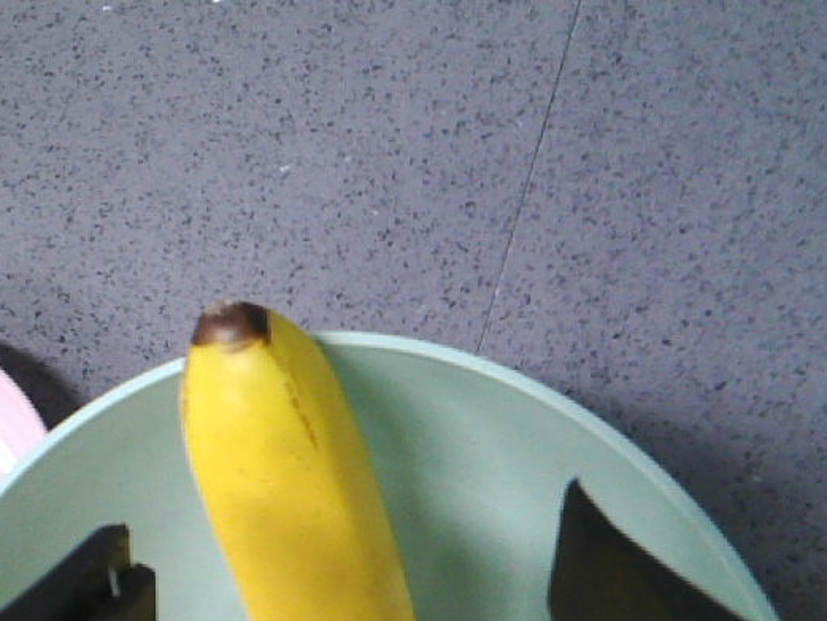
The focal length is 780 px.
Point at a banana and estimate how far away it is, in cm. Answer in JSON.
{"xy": [278, 453], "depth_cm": 16.1}
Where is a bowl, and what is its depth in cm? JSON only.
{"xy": [480, 448], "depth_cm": 20.3}
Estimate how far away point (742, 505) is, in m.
0.25
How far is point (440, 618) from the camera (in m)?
0.24
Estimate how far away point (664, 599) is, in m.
0.09
